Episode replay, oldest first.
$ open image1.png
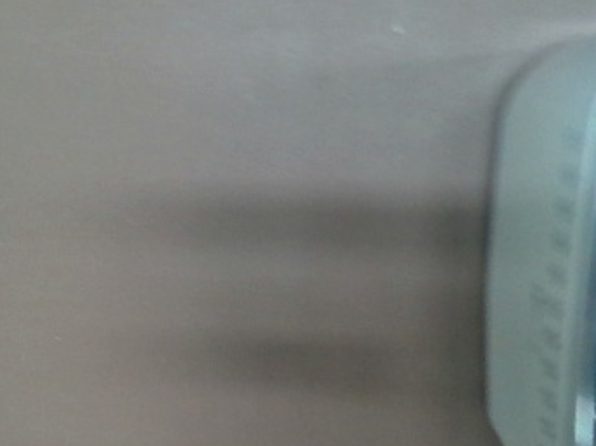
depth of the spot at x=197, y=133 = 42.9 centimeters
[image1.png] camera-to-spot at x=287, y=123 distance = 42.5 centimeters
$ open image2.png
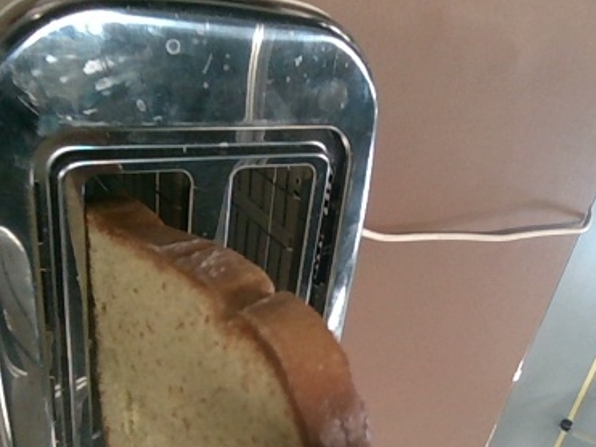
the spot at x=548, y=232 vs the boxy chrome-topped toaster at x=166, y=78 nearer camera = the boxy chrome-topped toaster at x=166, y=78
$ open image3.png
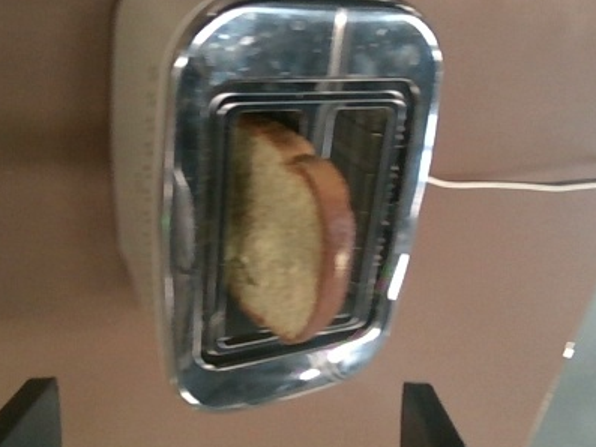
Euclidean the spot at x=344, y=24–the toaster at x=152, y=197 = 12.9 centimeters
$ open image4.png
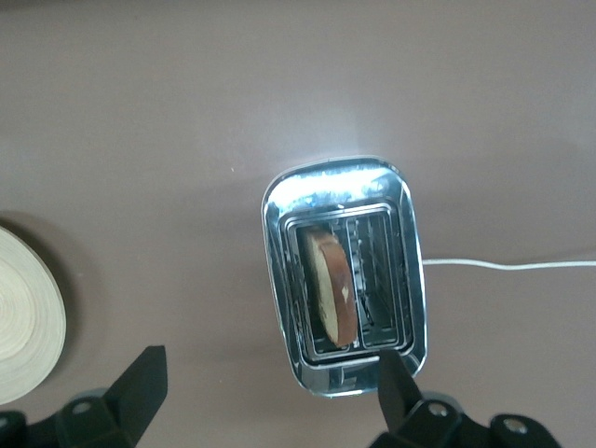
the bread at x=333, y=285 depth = 31.7 centimeters
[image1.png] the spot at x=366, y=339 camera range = 44.1 centimeters
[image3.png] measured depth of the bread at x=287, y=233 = 28.5 centimeters
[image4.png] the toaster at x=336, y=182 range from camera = 35.2 centimeters
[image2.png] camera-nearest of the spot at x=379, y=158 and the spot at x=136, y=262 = the spot at x=136, y=262
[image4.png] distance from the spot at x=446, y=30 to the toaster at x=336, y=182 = 32.3 centimeters
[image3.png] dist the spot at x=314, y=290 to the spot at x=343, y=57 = 11.4 centimeters
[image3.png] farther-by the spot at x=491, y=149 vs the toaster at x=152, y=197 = 31.3 centimeters
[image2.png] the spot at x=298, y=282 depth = 28.2 centimeters
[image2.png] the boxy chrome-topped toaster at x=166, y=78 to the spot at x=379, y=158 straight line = 32.8 centimeters
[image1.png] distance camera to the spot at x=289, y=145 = 42.7 centimeters
